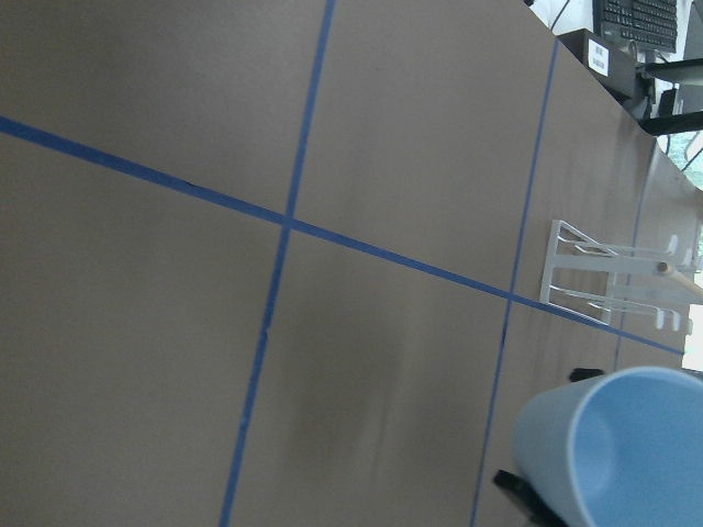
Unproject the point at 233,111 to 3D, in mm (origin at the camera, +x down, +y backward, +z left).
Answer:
(-133, -438, 102)

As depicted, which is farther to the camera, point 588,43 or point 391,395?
point 588,43

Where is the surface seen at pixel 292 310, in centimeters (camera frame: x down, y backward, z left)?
(4.2, -49.1, 5.7)

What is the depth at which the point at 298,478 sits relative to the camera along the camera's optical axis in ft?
1.668

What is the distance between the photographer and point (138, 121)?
388mm

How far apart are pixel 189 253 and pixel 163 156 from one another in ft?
0.260

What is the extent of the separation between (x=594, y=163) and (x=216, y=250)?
2.333ft

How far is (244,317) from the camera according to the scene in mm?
458

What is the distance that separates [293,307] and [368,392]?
144 millimetres

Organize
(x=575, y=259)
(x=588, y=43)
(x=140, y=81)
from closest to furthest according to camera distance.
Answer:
(x=140, y=81) < (x=575, y=259) < (x=588, y=43)

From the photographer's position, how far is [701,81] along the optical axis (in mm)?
985

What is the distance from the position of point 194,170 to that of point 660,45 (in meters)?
1.282

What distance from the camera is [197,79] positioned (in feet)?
1.363

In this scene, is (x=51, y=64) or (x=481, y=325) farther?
(x=481, y=325)

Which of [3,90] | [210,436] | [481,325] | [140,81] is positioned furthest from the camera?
[481,325]

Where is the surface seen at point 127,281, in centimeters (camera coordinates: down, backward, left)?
(1.2, -39.1, 17.1)

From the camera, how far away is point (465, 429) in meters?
0.684

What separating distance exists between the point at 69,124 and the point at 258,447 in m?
0.314

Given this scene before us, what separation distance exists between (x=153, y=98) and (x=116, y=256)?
0.125 m

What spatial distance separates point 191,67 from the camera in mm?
412

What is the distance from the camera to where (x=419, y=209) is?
1.964 feet

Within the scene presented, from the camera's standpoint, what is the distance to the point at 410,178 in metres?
0.585

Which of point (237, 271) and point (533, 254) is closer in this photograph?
point (237, 271)
